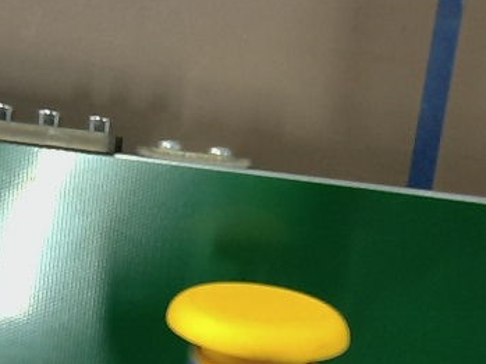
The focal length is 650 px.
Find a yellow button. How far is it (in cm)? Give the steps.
Location: (254, 331)
Endpoints: (167, 319), (348, 344)
Size in pixels = sqrt((348 - 167)**2 + (344 - 319)**2) = 183 px
Actual size ~ 4.1 cm
Distance = focal length * actual size / size in pixels = 650 * 4.1 / 183 = 14.6 cm
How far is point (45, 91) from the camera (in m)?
0.249
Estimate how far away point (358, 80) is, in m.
0.249
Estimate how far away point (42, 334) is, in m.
0.187
